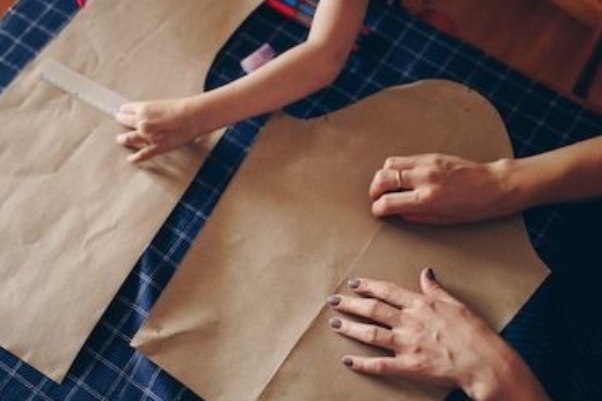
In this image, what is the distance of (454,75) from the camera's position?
0.91m

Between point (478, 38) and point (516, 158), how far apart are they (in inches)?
35.2

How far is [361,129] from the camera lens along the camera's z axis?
880 millimetres

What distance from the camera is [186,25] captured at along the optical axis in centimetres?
93

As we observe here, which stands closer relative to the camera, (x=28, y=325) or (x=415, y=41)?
(x=28, y=325)

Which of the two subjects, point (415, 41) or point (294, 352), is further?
point (415, 41)

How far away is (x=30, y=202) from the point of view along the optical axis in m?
0.83

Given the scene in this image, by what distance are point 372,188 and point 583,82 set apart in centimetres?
42

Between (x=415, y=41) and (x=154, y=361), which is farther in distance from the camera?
(x=415, y=41)

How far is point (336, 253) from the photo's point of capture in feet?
2.68

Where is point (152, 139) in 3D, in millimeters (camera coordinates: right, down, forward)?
(-163, -67, 840)

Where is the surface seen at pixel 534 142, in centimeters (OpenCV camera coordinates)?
(27, -7, 89)

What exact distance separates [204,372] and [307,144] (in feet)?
0.91

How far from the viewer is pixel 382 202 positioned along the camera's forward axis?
818 mm

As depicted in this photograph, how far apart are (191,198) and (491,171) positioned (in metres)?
0.33

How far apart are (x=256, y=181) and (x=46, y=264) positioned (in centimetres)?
24

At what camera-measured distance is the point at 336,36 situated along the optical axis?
2.90 ft

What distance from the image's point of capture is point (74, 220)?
82 cm

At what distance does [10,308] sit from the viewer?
780 mm

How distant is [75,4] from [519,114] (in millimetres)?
555

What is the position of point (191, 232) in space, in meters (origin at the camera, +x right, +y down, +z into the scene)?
(-0.12, 0.03, 0.83)
